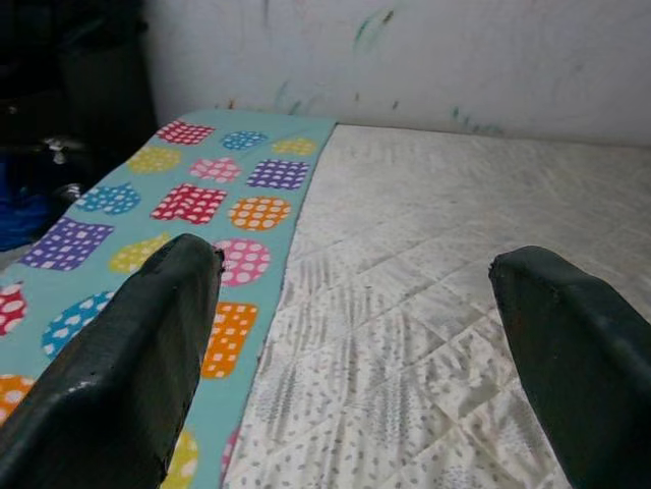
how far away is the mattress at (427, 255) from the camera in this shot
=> Close to 761 millimetres.
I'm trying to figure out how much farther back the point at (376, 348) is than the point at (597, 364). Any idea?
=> I'd say 515 millimetres.
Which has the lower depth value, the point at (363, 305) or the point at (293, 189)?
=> The point at (363, 305), I think.
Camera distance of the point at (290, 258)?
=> I'd say 742 millimetres.
